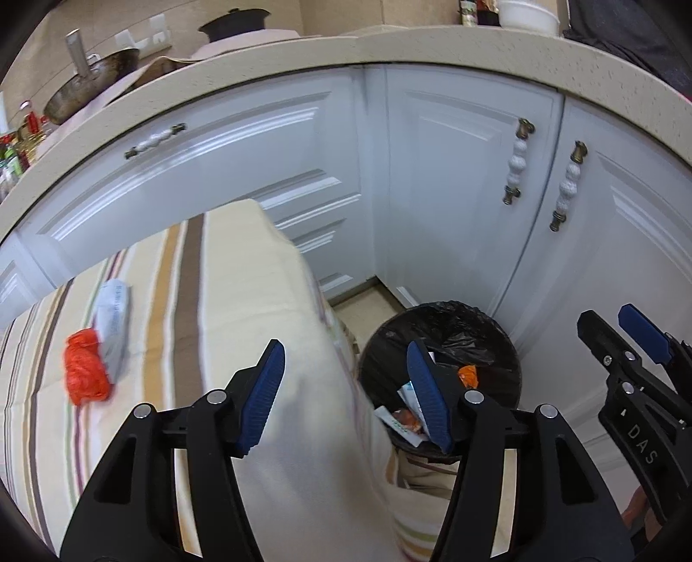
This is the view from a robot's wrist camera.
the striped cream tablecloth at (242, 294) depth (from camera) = 8.2 inches
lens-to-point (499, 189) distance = 12.6 inches
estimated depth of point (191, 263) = 9.8 inches
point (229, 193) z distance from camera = 18.2 inches
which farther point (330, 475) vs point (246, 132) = point (246, 132)
